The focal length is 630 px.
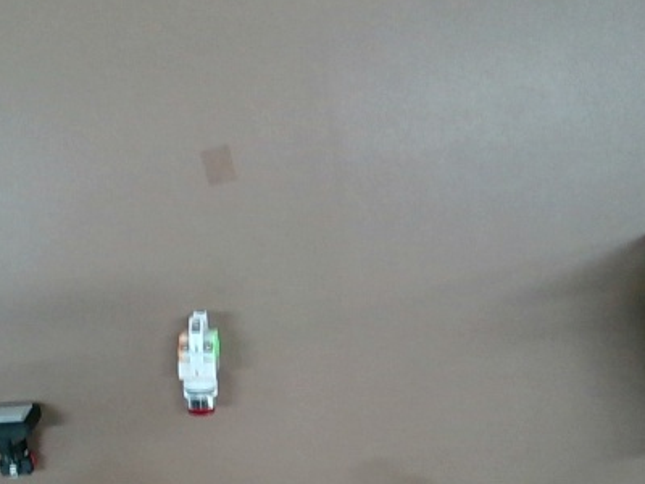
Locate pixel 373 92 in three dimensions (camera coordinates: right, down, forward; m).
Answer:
(0.039, -0.118, 0.514)

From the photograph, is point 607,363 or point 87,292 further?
point 607,363

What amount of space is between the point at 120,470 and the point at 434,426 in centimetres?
27.8

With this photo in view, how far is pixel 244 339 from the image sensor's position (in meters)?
0.523

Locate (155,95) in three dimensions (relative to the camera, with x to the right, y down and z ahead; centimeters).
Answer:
(-13.5, -11.7, 49.8)

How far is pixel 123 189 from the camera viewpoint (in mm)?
502

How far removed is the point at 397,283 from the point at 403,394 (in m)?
0.097

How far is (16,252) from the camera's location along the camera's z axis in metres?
0.499

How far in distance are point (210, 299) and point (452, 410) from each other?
0.751 ft

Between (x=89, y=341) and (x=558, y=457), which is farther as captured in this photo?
(x=558, y=457)

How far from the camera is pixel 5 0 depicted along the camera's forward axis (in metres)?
0.481

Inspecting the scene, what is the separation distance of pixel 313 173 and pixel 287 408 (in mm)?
201

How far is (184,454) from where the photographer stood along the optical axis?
1.730ft

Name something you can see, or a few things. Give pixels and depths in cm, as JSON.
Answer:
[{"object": "red button", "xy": [200, 412], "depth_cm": 49.8}]

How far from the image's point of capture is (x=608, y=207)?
54.0cm

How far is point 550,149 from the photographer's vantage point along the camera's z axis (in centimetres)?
53.2

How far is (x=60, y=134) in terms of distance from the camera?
0.494 metres
